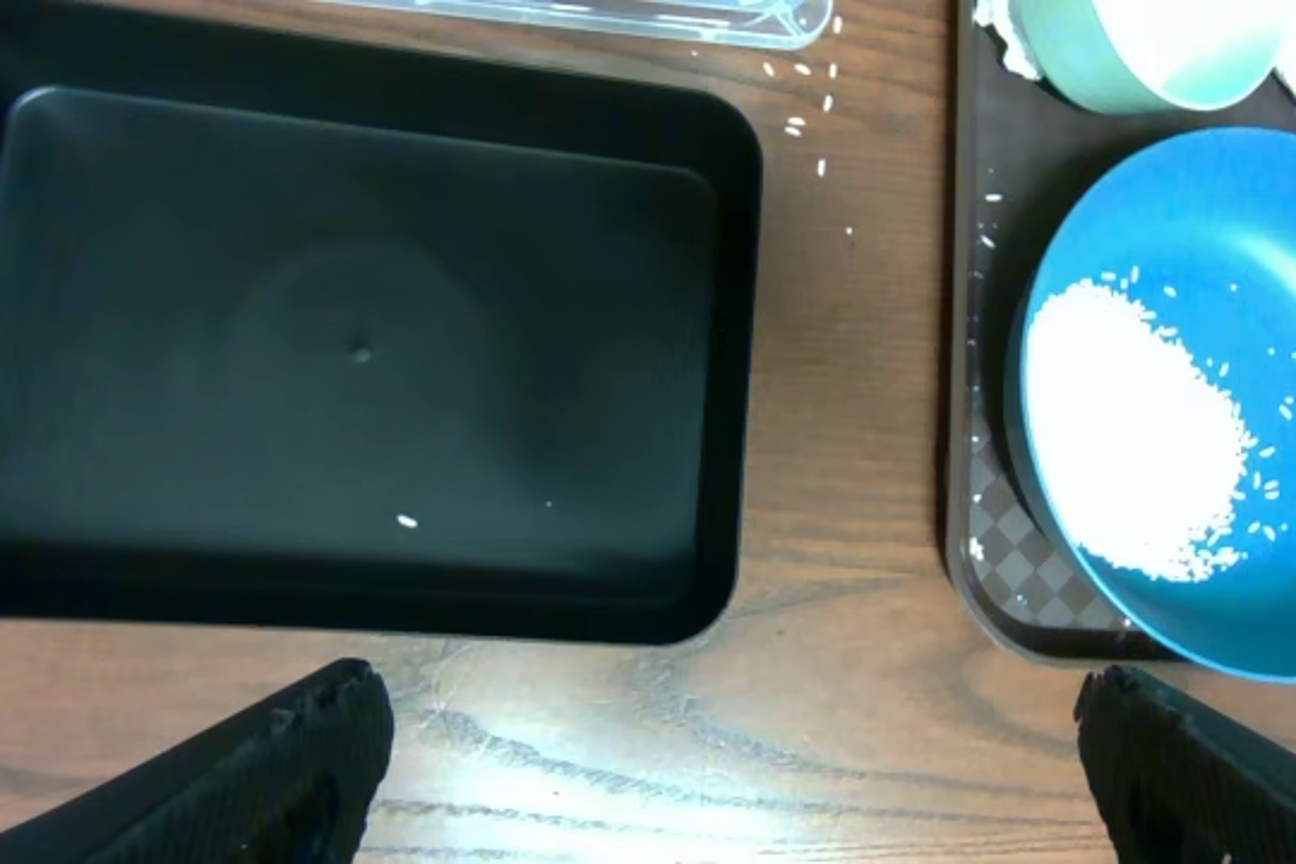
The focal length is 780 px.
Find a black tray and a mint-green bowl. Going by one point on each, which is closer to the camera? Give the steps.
Black tray: pixel (356, 363), depth ≈ 27.0 cm
Mint-green bowl: pixel (1146, 37), depth ≈ 33.5 cm
Depths: 27.0 < 33.5
Closer to the camera: black tray
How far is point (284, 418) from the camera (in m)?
0.26
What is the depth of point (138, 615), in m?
0.23
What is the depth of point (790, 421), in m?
0.30
